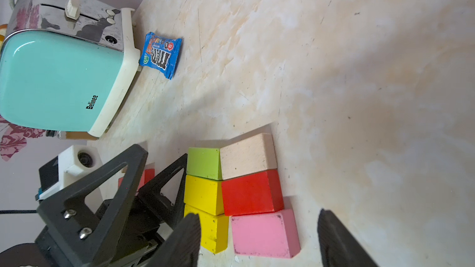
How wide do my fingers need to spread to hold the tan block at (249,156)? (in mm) It measures about 30 millimetres.
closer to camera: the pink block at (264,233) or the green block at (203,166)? Pretty sure it's the pink block.
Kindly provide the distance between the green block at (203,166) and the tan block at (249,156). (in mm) It's about 69 millimetres.
